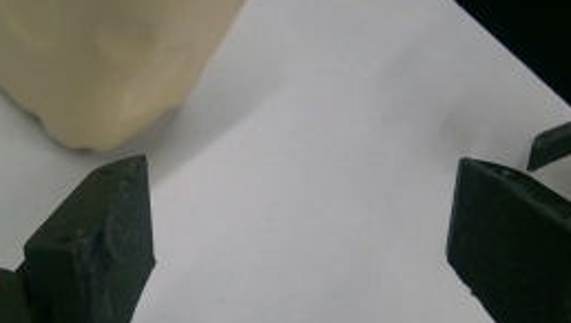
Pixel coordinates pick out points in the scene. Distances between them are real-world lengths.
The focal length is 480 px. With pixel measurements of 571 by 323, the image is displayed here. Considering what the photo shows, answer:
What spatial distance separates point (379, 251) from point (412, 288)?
26mm

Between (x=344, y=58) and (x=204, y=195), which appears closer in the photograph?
(x=204, y=195)

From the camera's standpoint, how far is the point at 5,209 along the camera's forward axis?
0.178 metres

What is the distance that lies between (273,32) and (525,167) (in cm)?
22.4

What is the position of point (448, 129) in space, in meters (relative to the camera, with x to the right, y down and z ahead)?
(0.117, -0.023, 0.359)

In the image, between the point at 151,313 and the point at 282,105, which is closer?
the point at 151,313

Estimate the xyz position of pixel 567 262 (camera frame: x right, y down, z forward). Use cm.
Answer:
(4.3, 1.5, 7.5)

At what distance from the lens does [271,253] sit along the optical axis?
227mm

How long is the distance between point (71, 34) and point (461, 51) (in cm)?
36.1

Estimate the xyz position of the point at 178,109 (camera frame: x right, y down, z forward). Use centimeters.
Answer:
(-5.5, -2.7, 24.5)

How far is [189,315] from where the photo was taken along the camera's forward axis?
19.2 cm

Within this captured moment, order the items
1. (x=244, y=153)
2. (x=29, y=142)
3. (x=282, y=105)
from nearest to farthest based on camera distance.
(x=29, y=142)
(x=244, y=153)
(x=282, y=105)

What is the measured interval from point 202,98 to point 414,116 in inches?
6.40

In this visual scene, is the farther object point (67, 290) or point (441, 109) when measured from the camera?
point (441, 109)

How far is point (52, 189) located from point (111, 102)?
0.051 metres

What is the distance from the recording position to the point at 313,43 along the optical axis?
33.3cm

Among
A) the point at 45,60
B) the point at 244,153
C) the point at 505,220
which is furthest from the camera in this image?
the point at 244,153

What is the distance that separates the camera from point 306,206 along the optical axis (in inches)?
9.99

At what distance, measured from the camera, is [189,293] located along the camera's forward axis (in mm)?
197

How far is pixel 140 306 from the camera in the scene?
0.604ft

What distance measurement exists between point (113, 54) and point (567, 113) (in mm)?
447

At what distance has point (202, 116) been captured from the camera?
0.251 metres

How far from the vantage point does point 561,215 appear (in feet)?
0.257
